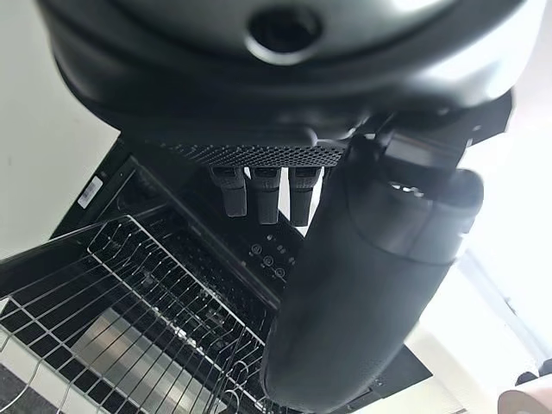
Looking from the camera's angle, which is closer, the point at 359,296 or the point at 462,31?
the point at 462,31

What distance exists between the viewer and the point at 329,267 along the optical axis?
2.70 inches

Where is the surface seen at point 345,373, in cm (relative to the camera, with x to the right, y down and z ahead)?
(1.7, 4.7, 7.9)

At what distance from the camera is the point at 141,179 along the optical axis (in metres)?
0.408

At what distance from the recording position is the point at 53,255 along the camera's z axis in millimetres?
322

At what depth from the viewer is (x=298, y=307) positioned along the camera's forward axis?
7.7 centimetres

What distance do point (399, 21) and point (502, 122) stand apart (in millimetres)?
30

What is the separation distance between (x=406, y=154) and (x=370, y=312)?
0.041m

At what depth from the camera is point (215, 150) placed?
0.259 feet

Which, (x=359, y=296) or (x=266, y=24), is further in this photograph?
(x=359, y=296)

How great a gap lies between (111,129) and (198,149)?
38.6 centimetres

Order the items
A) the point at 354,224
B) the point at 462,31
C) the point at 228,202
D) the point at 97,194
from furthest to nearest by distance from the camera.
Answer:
the point at 97,194, the point at 228,202, the point at 354,224, the point at 462,31

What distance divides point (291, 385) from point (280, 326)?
2.0 centimetres

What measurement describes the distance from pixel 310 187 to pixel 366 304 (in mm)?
97

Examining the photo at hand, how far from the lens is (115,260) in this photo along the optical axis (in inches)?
17.28

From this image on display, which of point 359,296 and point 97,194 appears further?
point 97,194

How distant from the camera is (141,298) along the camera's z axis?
1.582 ft

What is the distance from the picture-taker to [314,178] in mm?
135

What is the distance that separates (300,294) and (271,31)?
2.48 inches

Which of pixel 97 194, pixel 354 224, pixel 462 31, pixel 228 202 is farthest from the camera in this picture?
pixel 97 194

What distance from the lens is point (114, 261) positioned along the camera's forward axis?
0.437 metres

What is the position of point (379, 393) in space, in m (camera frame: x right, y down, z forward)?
(0.159, 0.307, 0.459)

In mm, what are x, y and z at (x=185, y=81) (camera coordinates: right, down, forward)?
(-20, -26, 51)
